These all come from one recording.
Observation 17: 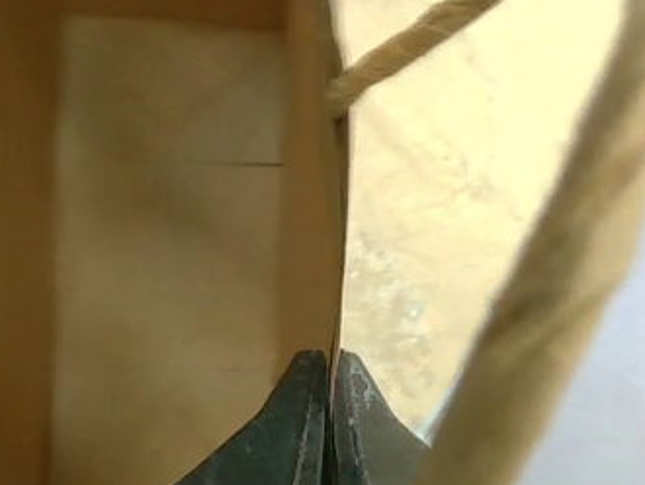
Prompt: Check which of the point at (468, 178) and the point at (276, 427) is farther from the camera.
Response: the point at (468, 178)

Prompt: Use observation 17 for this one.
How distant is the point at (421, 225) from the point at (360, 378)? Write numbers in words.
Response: thirty-nine centimetres

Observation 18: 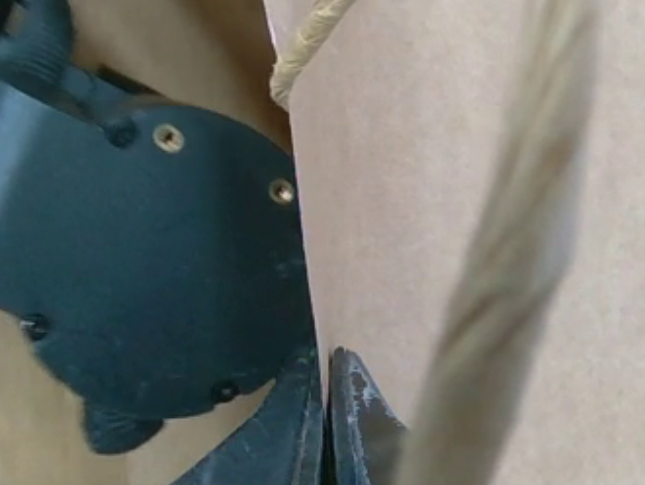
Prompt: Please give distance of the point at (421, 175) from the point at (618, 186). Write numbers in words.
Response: nine centimetres

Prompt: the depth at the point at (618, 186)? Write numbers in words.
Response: twenty-five centimetres

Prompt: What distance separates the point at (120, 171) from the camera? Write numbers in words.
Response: fourteen centimetres

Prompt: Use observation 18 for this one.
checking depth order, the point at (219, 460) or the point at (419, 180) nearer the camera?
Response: the point at (219, 460)

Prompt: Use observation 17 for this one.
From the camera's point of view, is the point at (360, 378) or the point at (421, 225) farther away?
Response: the point at (421, 225)

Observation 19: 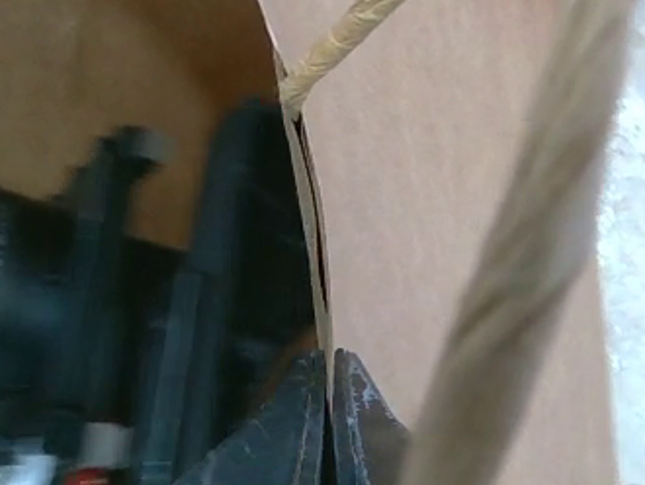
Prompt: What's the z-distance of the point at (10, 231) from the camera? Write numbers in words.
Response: eighteen centimetres

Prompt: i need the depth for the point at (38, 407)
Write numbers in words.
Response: eighteen centimetres

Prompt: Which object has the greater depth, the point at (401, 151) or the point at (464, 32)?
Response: the point at (464, 32)

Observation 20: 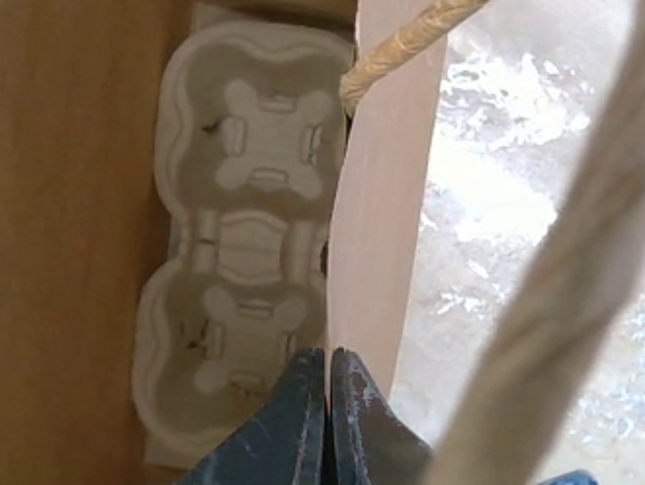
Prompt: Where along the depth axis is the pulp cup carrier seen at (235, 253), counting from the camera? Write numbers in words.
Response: thirty-two centimetres

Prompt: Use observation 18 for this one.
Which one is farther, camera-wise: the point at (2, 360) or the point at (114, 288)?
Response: the point at (2, 360)

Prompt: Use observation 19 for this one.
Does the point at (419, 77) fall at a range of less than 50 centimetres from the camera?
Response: yes

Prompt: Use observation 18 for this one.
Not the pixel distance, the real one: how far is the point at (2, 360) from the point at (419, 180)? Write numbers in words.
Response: thirteen centimetres

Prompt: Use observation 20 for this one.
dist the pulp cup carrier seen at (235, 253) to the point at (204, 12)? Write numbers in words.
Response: eleven centimetres

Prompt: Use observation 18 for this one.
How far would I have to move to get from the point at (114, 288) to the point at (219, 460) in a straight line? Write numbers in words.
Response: six centimetres

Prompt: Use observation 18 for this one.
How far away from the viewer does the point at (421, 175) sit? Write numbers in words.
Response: nineteen centimetres

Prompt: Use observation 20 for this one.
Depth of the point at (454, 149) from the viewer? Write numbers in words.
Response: forty-one centimetres

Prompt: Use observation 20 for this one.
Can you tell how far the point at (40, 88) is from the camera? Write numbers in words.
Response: twenty-three centimetres

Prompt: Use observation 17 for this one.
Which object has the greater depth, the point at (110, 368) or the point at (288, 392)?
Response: the point at (110, 368)

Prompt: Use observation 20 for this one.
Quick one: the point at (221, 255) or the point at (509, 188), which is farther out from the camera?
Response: the point at (509, 188)

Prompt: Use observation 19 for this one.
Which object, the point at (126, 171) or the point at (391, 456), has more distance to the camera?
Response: the point at (126, 171)

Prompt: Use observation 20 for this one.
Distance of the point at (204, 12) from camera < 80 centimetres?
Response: yes

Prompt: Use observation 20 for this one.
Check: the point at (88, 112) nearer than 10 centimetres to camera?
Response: no

